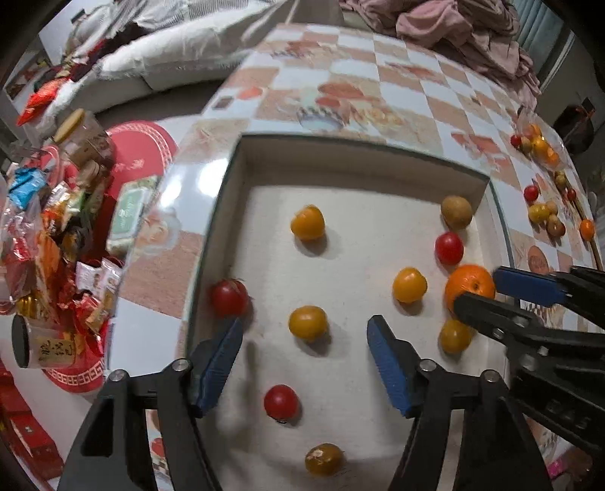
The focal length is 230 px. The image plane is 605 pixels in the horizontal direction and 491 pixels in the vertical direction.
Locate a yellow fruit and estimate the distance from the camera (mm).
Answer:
[308,322], 118 mm

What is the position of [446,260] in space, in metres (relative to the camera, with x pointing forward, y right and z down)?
(0.143, 0.100, 0.001)

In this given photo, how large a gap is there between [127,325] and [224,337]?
0.112 meters

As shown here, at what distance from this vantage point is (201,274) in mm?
115

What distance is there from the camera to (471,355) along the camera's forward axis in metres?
0.130

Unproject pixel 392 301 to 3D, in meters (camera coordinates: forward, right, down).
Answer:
(0.143, 0.057, 0.029)

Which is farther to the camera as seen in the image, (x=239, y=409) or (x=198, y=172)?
(x=198, y=172)

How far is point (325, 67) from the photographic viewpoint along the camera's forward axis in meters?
0.238

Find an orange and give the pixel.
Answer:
[471,286]

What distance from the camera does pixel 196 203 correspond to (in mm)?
168

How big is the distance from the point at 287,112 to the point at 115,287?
1.180 feet

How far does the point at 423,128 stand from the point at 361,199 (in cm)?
13.6

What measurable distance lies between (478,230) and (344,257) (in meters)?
0.132

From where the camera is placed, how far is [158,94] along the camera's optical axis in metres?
1.001

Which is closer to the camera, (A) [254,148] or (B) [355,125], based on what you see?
(A) [254,148]

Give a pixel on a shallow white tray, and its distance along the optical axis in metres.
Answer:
[235,211], 0.154 metres

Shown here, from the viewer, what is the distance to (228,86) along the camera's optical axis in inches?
8.66

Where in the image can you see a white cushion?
(170,49)

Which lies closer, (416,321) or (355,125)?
(416,321)

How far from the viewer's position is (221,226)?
134mm

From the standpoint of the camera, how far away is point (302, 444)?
11.1 cm
